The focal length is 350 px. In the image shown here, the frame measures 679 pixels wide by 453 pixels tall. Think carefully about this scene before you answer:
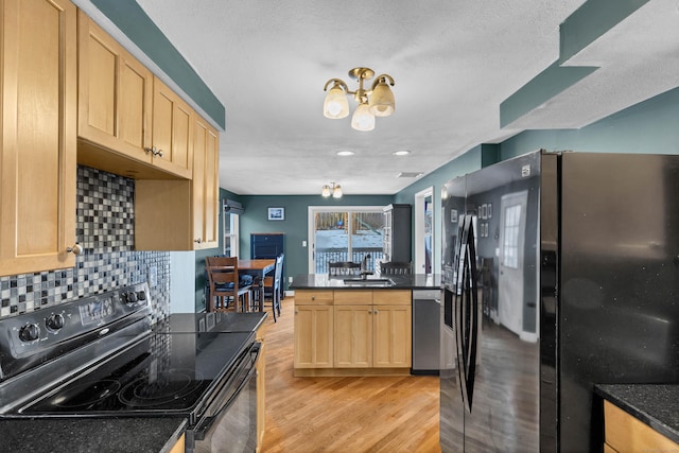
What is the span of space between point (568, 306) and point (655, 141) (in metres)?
1.17

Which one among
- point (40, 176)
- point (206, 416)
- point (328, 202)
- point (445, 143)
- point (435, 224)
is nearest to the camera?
point (40, 176)

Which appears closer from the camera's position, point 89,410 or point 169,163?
point 89,410

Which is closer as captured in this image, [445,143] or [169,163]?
[169,163]

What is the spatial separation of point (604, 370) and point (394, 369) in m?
2.32

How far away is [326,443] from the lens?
2.31 m

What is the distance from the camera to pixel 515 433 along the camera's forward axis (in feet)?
4.51

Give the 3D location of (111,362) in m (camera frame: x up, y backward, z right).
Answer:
(-0.57, -1.48, -0.96)

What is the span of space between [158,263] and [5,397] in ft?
3.94

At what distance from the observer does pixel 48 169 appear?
0.94m

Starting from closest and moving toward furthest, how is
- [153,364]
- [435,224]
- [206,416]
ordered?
[206,416], [153,364], [435,224]

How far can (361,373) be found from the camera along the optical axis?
11.2ft

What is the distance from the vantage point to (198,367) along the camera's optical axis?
141cm

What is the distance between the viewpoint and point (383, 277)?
392 cm

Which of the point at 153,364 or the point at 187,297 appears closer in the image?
the point at 153,364

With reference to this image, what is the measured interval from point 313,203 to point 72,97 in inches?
267

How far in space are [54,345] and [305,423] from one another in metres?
1.79

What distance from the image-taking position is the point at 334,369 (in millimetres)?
3381

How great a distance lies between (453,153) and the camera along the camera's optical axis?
3.73 meters

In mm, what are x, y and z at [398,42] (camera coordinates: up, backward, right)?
(815, -1562, 261)

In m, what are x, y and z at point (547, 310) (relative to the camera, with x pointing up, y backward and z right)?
(-0.30, -1.26, 0.75)

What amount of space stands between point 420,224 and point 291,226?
317 centimetres

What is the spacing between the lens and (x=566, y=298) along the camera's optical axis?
1.27m
